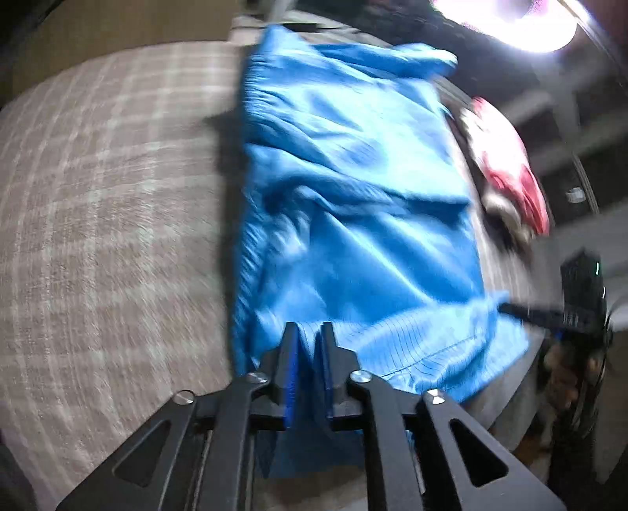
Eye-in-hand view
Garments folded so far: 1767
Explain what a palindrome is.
A palindrome is a word or phrase that reads the same forwards and backwards, such as "level".

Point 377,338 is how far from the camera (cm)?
~13.5 cm.

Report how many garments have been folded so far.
So far, 1767 garments have been folded.

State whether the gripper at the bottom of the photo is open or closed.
Slightly open

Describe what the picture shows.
A black two-jaw gripper reaches over a crumpled blue cloth item on a checked beige surface, with a pink-and-white cloth item and another black device off to the right.

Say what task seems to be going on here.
Someone or something seems to be handling laundry, perhaps folding or picking up a blue garment.

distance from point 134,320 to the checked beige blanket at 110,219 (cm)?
~7.2 cm.

